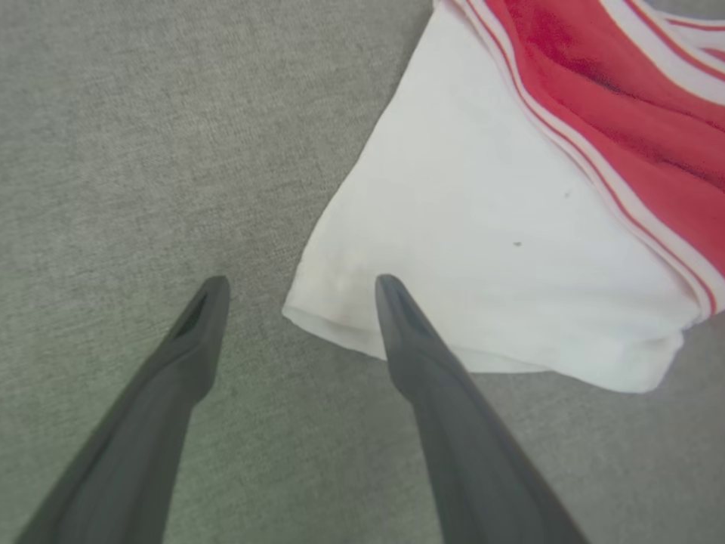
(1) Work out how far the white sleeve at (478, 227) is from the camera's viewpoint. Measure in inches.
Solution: 5.6 inches
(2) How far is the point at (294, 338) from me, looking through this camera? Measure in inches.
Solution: 4.7 inches
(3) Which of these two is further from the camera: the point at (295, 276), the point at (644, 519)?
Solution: The point at (644, 519)
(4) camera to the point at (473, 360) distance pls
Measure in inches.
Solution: 5.3 inches
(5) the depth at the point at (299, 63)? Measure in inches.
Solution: 5.5 inches
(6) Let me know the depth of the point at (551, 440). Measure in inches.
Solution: 5.5 inches
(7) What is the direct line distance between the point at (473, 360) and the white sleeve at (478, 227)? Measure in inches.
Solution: 1.9 inches
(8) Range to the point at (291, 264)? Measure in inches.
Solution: 4.9 inches
